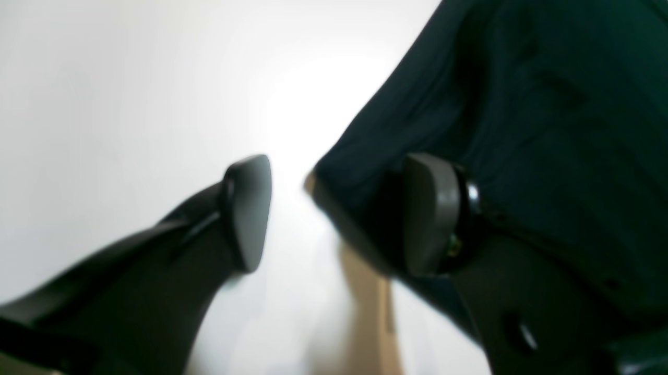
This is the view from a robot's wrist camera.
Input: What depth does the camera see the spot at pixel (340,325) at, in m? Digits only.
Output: 0.135
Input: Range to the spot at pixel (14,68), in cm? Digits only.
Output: 12.8
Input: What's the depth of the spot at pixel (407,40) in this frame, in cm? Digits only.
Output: 17.3
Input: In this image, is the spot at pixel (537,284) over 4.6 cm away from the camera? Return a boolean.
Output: True
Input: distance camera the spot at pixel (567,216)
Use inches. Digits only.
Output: 5.7
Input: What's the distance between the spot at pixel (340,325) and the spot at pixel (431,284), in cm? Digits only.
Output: 5.1
